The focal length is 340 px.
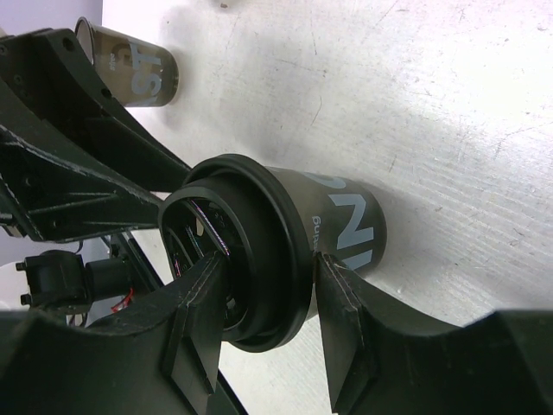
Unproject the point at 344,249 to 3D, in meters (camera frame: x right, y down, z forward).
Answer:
(0.033, 0.021, 0.164)

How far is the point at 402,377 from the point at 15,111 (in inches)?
7.64

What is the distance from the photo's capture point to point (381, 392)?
63 millimetres

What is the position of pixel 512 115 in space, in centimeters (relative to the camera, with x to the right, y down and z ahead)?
(10.5, -4.0, 14.9)

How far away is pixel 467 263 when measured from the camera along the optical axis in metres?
0.168

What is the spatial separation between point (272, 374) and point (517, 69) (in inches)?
10.89

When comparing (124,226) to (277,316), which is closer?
(277,316)

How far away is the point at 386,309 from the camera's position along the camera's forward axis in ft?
0.278

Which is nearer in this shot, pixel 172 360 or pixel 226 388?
pixel 172 360

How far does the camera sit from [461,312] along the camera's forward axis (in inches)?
6.74

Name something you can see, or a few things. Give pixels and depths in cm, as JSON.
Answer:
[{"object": "takeout coffee", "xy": [346, 220], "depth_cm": 16.4}]

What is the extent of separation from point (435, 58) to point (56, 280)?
0.510 m

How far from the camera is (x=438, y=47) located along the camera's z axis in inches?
6.70

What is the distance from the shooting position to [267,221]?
0.131 metres

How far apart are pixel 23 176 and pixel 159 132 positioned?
27.0 cm

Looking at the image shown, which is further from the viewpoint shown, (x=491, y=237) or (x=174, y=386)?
(x=491, y=237)

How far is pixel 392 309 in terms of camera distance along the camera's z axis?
0.084m

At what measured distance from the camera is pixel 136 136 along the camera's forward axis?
20.8 centimetres
